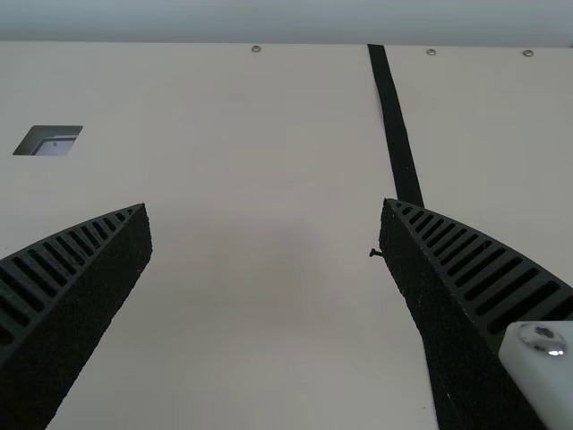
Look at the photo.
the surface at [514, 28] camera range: 54.5 cm
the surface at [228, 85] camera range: 46.6 cm
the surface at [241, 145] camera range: 39.6 cm
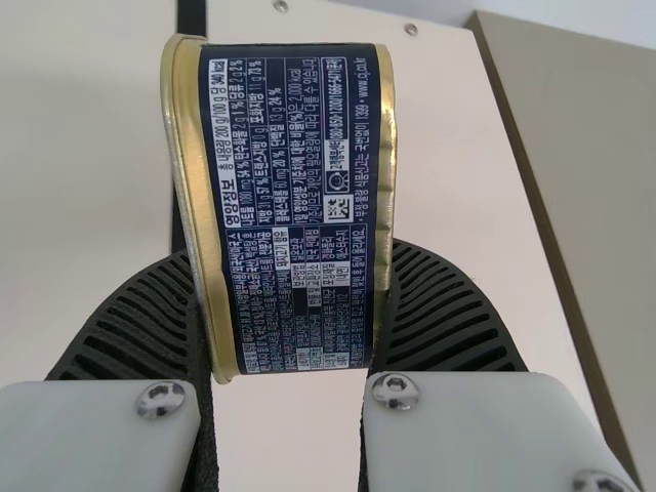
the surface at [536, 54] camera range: 48.7 cm
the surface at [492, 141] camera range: 40.4 cm
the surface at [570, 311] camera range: 35.9 cm
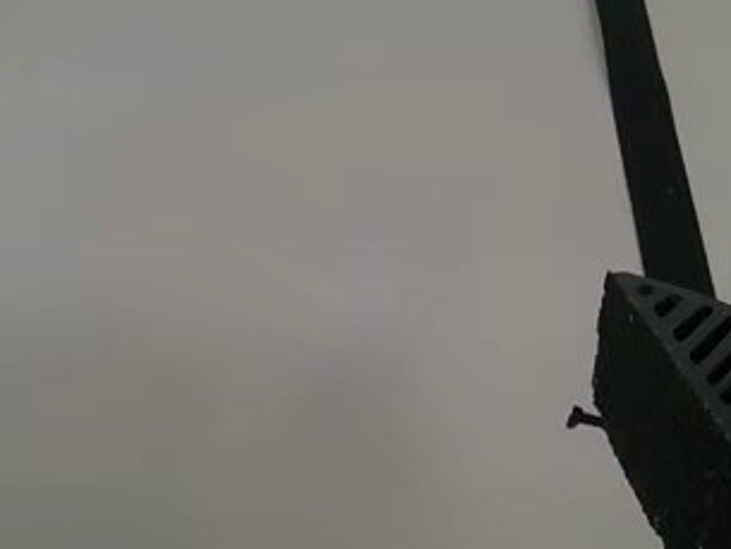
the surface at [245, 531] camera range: 28.5 cm
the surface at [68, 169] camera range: 38.2 cm
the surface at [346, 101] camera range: 40.9 cm
